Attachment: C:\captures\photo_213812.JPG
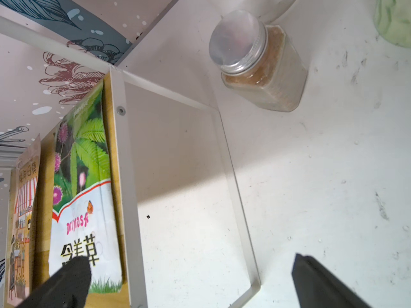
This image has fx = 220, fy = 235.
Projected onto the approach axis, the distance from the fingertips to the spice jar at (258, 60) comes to 0.11 m.
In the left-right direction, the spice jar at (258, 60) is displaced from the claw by 0.05 m right.
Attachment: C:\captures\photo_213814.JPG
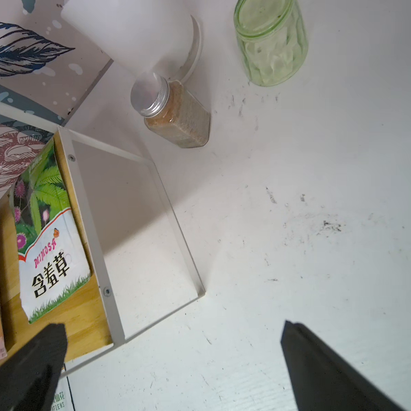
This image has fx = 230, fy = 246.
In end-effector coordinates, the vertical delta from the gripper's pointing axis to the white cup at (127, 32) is 0.13 m up.
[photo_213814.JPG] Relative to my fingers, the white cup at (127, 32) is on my left.
